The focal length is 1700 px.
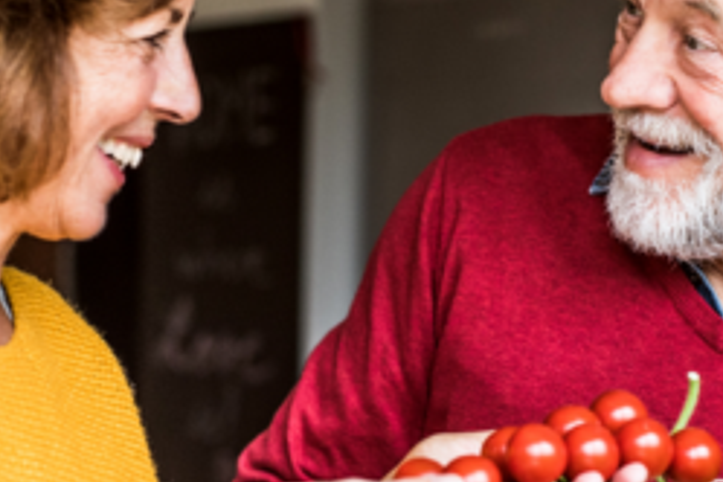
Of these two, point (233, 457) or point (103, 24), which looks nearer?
point (103, 24)

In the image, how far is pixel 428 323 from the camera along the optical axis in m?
1.61

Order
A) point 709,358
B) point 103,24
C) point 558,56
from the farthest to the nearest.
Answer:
1. point 558,56
2. point 709,358
3. point 103,24

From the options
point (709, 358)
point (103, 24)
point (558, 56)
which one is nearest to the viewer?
point (103, 24)

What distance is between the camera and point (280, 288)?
12.0ft

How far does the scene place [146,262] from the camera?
3.81 meters

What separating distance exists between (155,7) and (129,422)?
1.15 ft

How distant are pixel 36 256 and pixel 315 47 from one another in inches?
42.4

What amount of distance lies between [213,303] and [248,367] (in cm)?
17

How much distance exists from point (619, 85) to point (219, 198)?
7.70 feet

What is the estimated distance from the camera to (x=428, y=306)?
5.28 ft

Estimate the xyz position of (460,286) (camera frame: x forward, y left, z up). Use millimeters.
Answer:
(1575, -91, -42)

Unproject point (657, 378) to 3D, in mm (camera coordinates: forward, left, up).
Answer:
(1488, -260, -121)

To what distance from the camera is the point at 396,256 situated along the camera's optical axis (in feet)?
5.46

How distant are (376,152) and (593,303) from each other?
226 cm

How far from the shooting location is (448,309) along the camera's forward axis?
160 centimetres

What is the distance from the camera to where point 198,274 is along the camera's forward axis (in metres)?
3.79

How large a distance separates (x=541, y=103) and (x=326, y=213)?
553 millimetres

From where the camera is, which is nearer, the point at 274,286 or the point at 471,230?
the point at 471,230

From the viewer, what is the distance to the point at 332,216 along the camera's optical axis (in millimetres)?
3771

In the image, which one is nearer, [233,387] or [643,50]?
[643,50]

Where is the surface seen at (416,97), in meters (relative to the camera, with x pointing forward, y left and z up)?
(3.70, -0.12, 0.31)

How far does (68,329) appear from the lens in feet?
4.48
